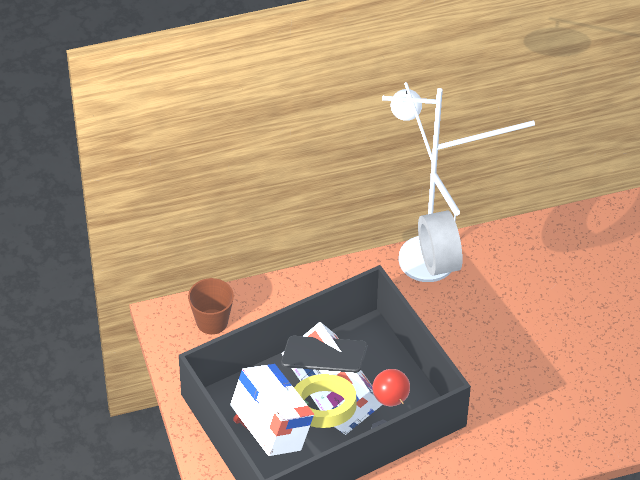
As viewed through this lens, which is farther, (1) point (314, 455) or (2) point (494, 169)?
(2) point (494, 169)

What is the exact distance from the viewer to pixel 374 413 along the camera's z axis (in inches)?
149.02

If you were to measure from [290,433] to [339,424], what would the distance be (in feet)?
0.30

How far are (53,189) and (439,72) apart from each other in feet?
4.32

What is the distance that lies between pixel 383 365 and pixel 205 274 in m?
0.76

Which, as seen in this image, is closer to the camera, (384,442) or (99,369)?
(384,442)

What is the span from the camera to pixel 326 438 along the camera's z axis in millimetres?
3752

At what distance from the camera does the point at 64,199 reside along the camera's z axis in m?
5.19

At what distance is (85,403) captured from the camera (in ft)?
15.81

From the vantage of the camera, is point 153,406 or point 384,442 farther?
point 153,406

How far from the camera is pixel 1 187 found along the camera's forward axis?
5210 mm

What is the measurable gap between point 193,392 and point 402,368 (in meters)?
0.38

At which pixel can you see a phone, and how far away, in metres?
[324,354], 3.745 metres

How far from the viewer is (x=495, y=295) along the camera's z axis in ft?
12.97

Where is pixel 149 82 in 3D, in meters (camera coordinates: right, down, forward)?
(-0.314, -0.290, 4.020)

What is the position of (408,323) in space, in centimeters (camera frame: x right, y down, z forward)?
(15.5, 14.6, 380.9)

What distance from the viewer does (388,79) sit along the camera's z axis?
4210 millimetres

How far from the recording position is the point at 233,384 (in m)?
3.82
